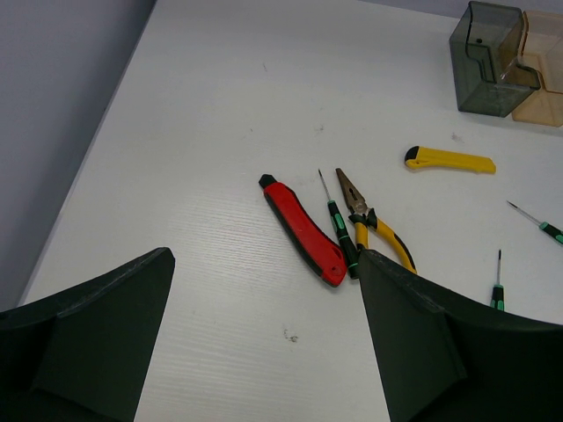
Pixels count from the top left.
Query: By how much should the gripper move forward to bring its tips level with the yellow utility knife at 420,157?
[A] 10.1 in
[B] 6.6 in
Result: A
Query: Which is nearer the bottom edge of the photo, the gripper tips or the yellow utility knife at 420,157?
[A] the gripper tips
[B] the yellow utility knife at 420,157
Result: A
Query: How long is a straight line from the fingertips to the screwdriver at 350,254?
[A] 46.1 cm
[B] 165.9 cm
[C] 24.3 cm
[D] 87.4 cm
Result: C
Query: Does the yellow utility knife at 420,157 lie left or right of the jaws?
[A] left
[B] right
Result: B
